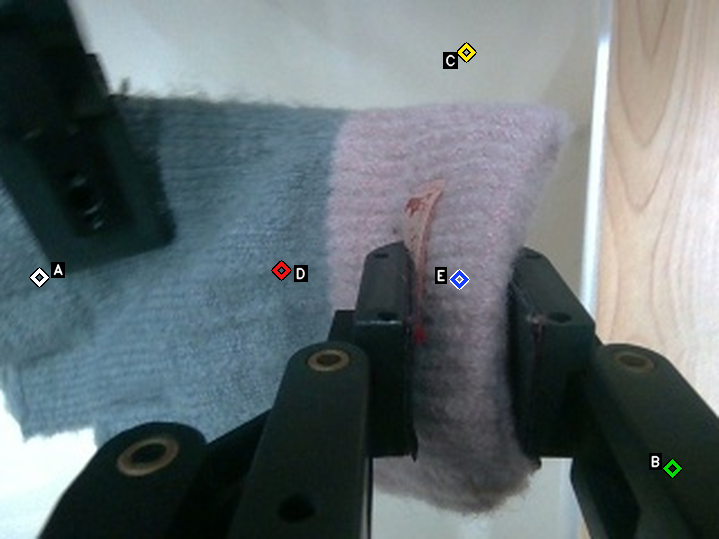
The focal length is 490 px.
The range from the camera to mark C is two hundred forty-two millimetres.
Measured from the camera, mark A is one hundred forty-five millimetres away.
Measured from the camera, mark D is one hundred thirty-one millimetres away.
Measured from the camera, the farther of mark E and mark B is mark E.
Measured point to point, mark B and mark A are one hundred fifty-seven millimetres apart.
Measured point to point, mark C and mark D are one hundred seventy-three millimetres apart.
